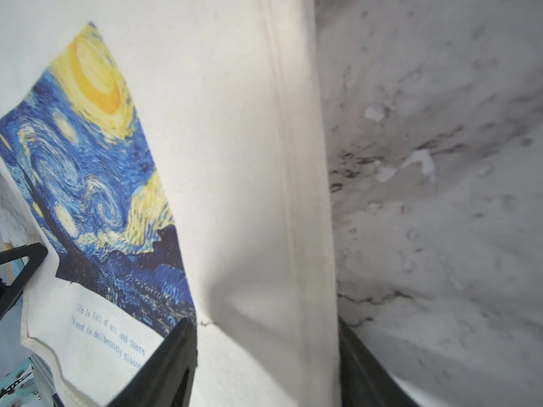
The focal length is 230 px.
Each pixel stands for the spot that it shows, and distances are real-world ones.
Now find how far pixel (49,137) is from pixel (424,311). 7.8 inches
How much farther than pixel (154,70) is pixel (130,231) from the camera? 1.8 inches
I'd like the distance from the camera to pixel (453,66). 2.6 inches
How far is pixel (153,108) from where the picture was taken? 3.1 inches
